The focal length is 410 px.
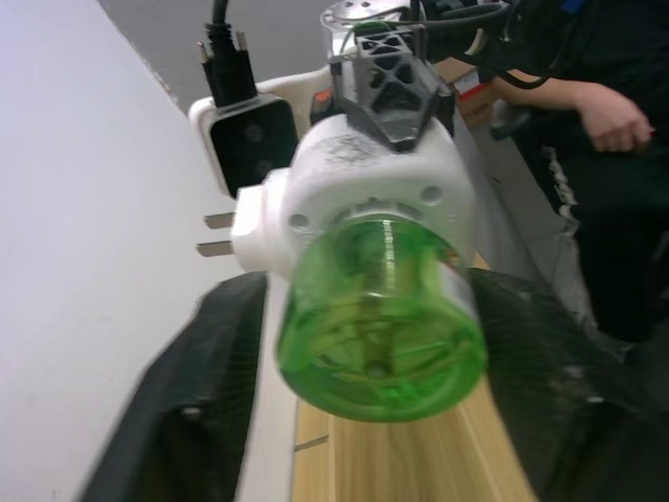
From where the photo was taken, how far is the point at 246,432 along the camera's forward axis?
0.07 metres

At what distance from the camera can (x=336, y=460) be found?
1.354 ft

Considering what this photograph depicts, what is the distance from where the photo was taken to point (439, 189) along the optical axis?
0.09m

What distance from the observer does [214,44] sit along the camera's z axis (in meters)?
0.17

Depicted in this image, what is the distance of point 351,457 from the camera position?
0.41 m

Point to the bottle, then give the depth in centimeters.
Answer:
(382, 325), 7.8 centimeters

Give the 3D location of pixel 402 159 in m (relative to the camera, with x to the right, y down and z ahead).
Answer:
(0.015, -0.020, 0.092)

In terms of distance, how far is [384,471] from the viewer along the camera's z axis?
0.37 meters

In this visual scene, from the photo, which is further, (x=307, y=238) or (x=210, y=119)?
(x=210, y=119)

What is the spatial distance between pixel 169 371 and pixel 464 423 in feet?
1.17

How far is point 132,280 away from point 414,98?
0.34 metres

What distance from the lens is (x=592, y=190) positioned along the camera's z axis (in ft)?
2.85

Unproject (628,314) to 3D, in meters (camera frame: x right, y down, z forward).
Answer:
(0.637, 0.141, 0.881)

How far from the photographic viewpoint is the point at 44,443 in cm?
23.2

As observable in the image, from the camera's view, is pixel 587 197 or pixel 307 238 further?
pixel 587 197

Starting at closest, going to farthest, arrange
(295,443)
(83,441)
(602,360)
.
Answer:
(602,360)
(83,441)
(295,443)

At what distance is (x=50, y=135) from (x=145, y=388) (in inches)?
16.61
